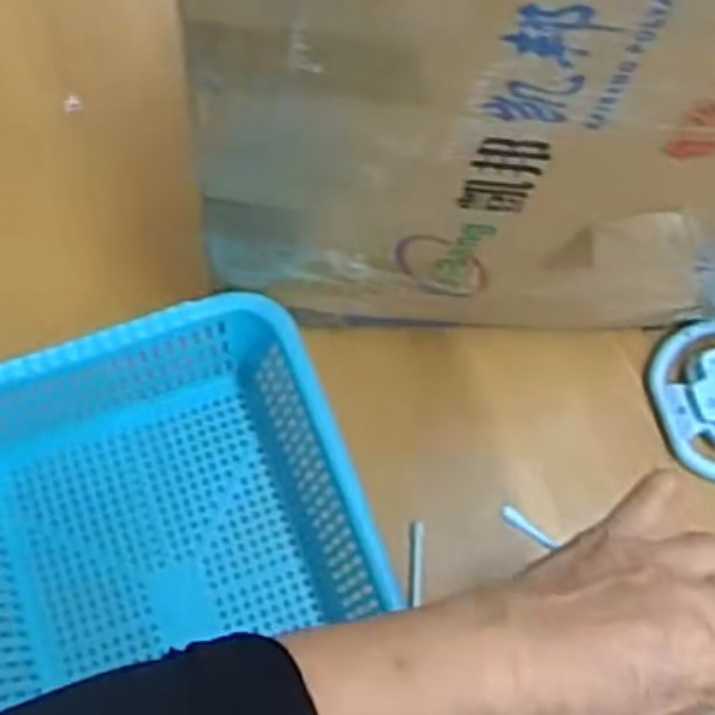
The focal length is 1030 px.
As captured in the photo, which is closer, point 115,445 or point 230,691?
point 230,691

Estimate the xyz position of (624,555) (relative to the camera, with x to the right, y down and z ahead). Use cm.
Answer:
(11.4, 8.4, 45.3)

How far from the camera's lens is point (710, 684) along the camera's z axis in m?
0.436

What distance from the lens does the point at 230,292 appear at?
0.587 metres

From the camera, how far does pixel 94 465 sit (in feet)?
2.027

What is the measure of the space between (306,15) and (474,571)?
0.379 meters

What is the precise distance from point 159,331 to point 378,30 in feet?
0.905

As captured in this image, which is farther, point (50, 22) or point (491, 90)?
point (50, 22)

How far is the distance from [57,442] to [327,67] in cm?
33.2

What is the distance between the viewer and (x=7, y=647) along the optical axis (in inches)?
21.91

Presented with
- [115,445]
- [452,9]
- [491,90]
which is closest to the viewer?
[452,9]

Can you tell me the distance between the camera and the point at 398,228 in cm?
50.0

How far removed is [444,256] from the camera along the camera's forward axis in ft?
1.725

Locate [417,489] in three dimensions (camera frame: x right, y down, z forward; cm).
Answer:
(3.6, 8.0, 63.8)

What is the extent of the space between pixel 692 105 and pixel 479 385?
30.6 cm

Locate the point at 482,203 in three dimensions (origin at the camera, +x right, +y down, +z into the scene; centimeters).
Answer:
(5.6, -7.0, 46.2)

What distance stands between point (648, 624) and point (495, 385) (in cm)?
26.0

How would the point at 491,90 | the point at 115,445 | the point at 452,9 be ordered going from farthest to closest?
the point at 115,445 → the point at 491,90 → the point at 452,9

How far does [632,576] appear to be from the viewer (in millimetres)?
441

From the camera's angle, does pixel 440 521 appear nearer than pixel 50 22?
Yes

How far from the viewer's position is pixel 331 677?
395mm

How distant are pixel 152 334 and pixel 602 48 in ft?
1.043

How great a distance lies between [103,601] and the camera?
60.1 centimetres
